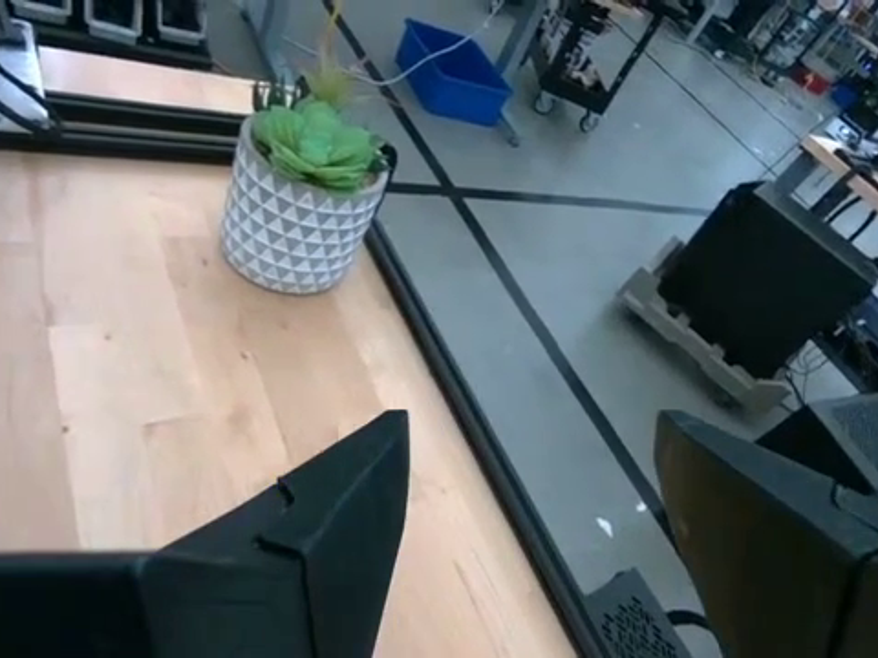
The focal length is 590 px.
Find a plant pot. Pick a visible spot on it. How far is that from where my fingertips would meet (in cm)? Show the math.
Where the fingertips would meet: pixel (531, 435), depth ≈ 10.9 cm
Plant pot: pixel (293, 225), depth ≈ 49.8 cm
Ahead = object depth - fingertip depth = 49.8 - 10.9 = 38.9 cm
Right of the fingertips ≈ -16.3 cm
Down from the fingertips ≈ -11.0 cm
Straight-line distance = √(ahead² + right² + down²) = √(38.9² + (-16.3)² + (-11.0)²) = 43.6 cm
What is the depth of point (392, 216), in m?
2.182
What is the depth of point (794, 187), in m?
2.280
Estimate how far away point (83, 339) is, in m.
0.441
